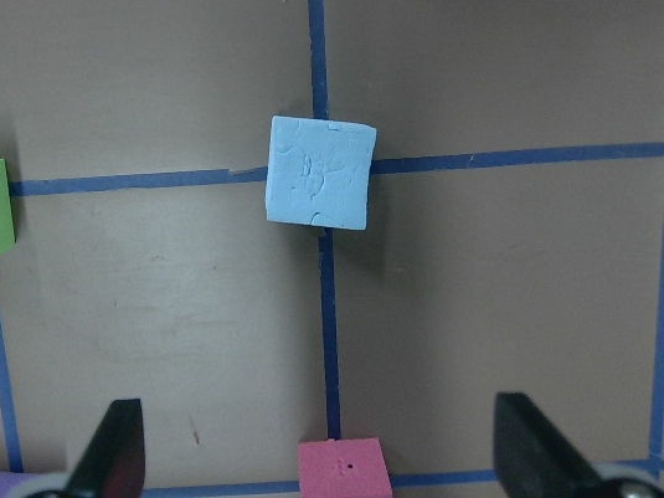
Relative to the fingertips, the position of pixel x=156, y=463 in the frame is lower.
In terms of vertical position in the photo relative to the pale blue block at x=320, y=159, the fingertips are further down.
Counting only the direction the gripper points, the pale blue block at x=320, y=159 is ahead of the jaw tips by 0.179 meters.
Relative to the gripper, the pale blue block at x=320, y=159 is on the right.
